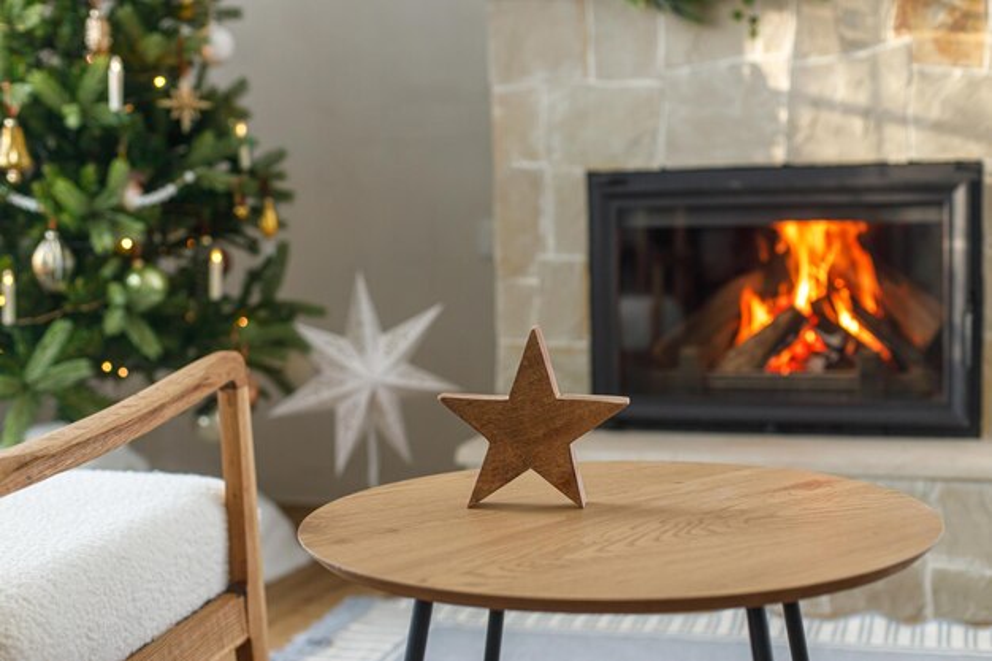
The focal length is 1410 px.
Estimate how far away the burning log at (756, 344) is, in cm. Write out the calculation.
Edge pixels: (719, 373), (801, 314)
Actual size ≈ 22.3 cm
Size in pixels = √((801 - 719)² + (373 - 314)²) = 101 px
Distance from the camera = focal length · actual size / size in pixels = 1410 · 22.3 / 101 = 311.3 cm
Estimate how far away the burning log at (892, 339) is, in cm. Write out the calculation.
Edge pixels: (854, 298), (910, 367)
Actual size ≈ 19.1 cm
Size in pixels = √((910 - 854)² + (367 - 298)²) = 89 px
Distance from the camera = focal length · actual size / size in pixels = 1410 · 19.1 / 89 = 302.6 cm
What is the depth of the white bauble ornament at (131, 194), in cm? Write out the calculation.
Edge pixels: (134, 179), (131, 210)
Actual size ≈ 6.4 cm
Size in pixels = √((134 - 131)² + (210 - 179)²) = 31 px
Distance from the camera = focal length · actual size / size in pixels = 1410 · 6.4 / 31 = 291.1 cm
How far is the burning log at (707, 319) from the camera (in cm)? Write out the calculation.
Edge pixels: (655, 362), (763, 272)
Actual size ≈ 31.4 cm
Size in pixels = √((763 - 655)² + (362 - 272)²) = 141 px
Distance from the camera = focal length · actual size / size in pixels = 1410 · 31.4 / 141 = 314.0 cm
